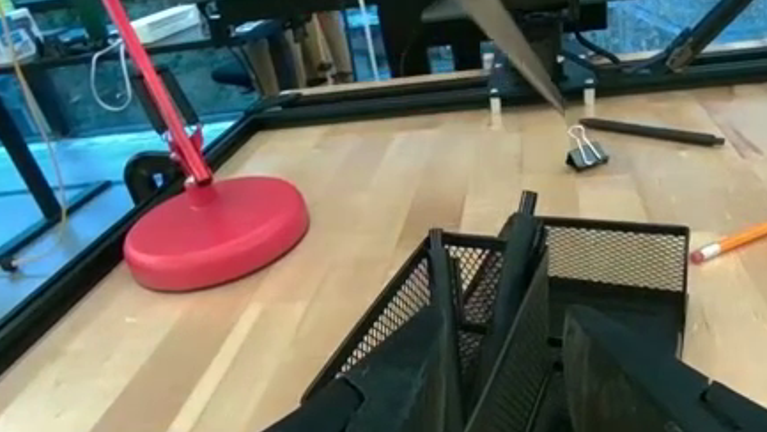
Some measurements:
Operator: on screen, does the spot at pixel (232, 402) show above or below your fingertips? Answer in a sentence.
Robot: In the picture, the spot at pixel (232, 402) is below the fingertips.
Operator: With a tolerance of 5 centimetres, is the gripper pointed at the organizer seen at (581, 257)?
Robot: no
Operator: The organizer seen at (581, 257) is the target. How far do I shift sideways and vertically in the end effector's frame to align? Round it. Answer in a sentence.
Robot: It's 7 centimetres to the right and 7 centimetres down.
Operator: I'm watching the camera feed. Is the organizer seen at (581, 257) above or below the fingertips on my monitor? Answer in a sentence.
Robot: In the photo, the organizer seen at (581, 257) is above the fingertips.
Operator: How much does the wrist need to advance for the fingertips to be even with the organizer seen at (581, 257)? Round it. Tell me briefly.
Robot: Roughly 22 centimetres ahead of the tips.
